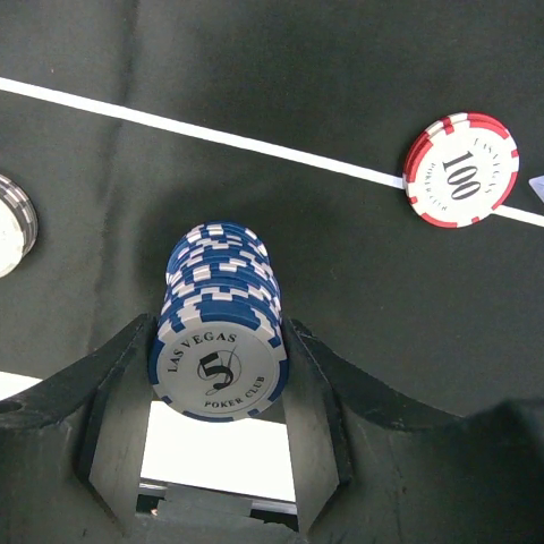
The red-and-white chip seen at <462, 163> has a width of 4.0 cm.
